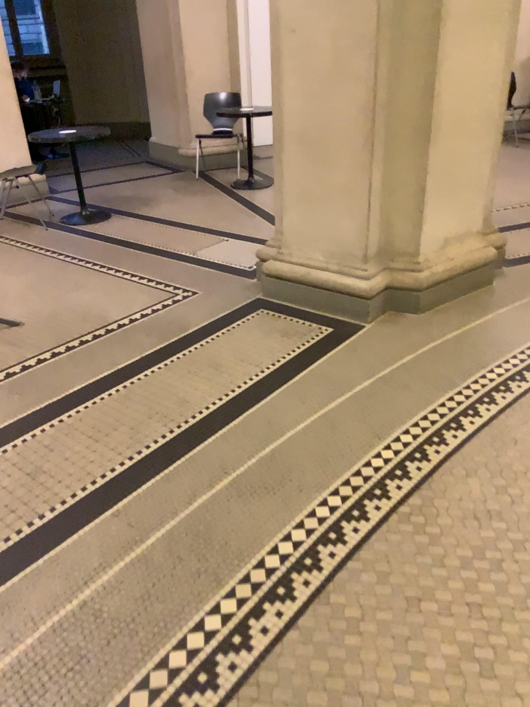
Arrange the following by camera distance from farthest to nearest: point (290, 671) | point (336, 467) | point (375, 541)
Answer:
point (336, 467), point (375, 541), point (290, 671)

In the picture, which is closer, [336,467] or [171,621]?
[171,621]

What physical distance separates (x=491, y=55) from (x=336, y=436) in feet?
6.96

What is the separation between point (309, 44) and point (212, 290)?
4.68 feet

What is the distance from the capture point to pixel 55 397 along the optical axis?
2.50 m

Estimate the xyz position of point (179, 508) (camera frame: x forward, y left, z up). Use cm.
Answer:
(187, 27, -52)

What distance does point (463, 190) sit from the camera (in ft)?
10.3

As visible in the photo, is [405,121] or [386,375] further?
[405,121]

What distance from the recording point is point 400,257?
311cm

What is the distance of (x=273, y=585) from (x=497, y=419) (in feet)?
3.72

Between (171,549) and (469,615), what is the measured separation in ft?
2.73

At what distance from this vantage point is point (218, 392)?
8.16 feet

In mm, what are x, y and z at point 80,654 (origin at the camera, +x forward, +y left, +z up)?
(1428, 449, -754)

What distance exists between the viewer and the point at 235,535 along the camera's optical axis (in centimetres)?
176

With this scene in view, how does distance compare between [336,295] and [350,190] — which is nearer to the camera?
[350,190]

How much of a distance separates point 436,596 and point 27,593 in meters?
1.10

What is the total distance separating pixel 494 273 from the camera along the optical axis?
139 inches

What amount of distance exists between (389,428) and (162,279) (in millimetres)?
2007

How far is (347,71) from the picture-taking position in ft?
8.71

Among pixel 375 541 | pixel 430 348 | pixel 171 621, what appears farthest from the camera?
pixel 430 348

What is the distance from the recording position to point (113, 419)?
2340mm

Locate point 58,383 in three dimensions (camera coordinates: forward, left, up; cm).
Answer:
(261, 92, -17)

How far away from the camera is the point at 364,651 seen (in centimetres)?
141
